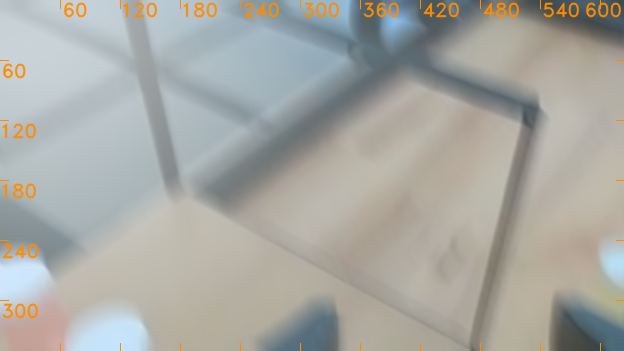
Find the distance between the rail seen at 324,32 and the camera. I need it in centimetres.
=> 24 centimeters.
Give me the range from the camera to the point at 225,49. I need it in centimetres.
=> 231 centimeters.
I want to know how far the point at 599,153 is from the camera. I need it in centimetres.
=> 47 centimeters.
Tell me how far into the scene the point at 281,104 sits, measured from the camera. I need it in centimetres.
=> 203 centimeters.
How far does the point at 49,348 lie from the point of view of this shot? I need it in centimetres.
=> 27 centimeters.
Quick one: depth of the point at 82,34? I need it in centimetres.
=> 241 centimeters.
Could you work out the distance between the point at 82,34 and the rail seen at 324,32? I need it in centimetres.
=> 235 centimeters.
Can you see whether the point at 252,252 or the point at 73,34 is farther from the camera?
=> The point at 73,34.
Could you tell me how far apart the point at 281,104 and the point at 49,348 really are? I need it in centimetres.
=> 179 centimeters.
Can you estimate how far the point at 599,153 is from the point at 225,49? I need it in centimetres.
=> 196 centimeters.
